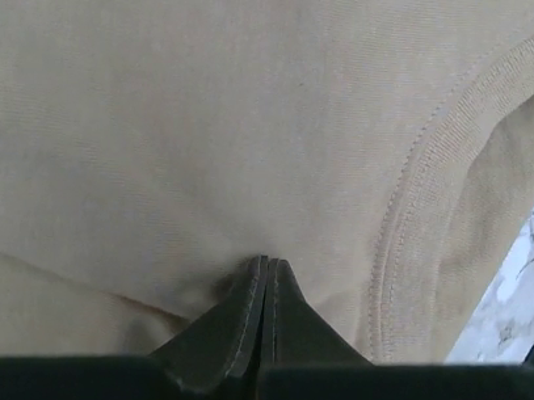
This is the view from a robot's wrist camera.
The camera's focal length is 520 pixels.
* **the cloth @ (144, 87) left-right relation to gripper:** left
